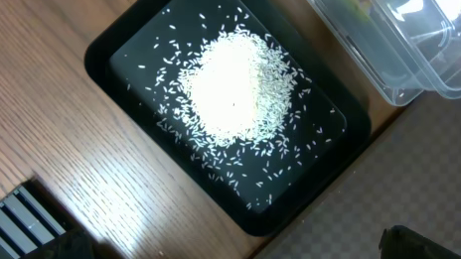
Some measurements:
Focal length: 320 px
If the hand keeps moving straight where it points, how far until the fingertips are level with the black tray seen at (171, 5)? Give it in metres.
0.314 metres

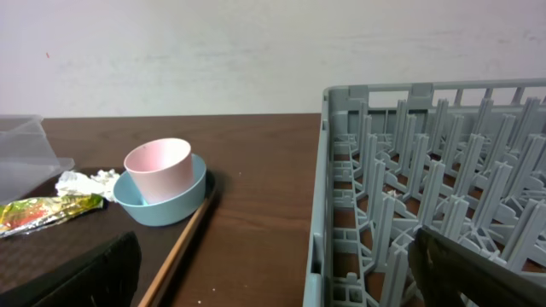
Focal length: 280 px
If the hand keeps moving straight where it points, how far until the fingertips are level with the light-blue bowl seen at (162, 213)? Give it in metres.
0.190 metres

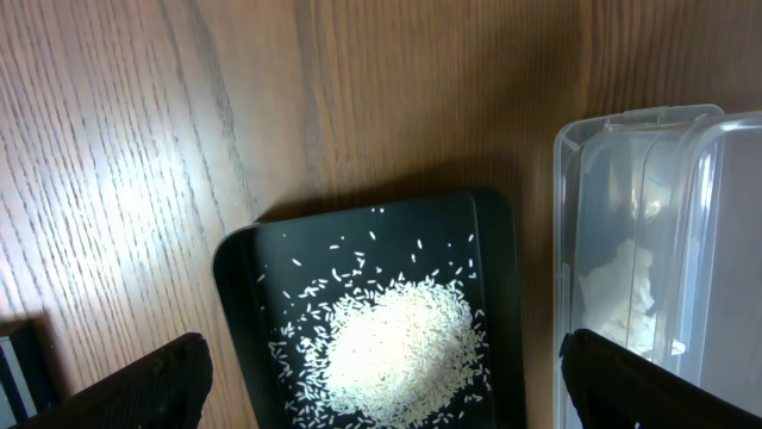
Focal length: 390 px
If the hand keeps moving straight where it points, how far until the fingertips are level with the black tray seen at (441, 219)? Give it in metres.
0.180 metres

